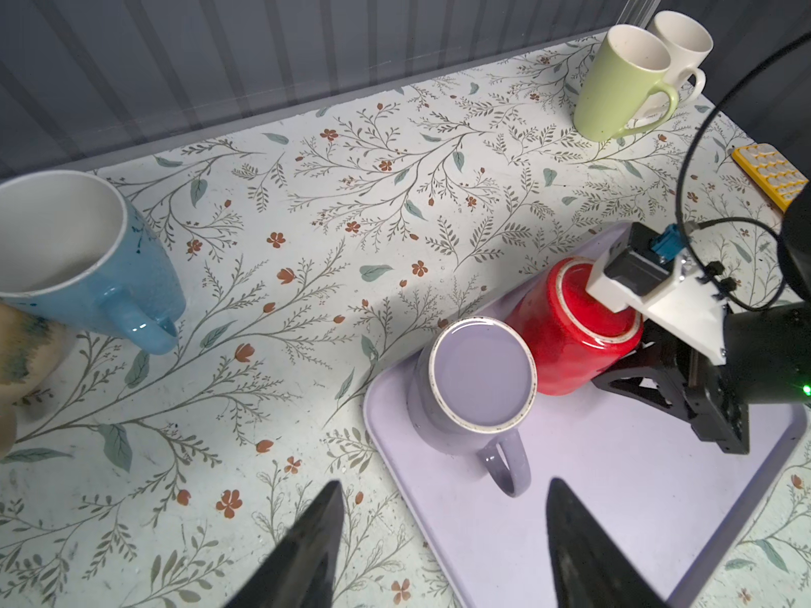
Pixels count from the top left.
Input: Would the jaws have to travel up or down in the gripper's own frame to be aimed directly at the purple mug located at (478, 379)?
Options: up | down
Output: down
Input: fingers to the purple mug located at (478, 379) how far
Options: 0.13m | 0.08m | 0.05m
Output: 0.13m
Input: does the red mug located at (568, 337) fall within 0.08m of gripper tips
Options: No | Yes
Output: No
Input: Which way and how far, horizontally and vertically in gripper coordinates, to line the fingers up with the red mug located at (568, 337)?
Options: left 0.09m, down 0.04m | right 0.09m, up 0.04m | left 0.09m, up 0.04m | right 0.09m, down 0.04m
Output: right 0.09m, down 0.04m
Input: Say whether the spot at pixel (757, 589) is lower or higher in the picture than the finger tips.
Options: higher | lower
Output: lower
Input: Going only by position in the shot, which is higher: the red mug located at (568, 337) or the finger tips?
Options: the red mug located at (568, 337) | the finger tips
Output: the red mug located at (568, 337)
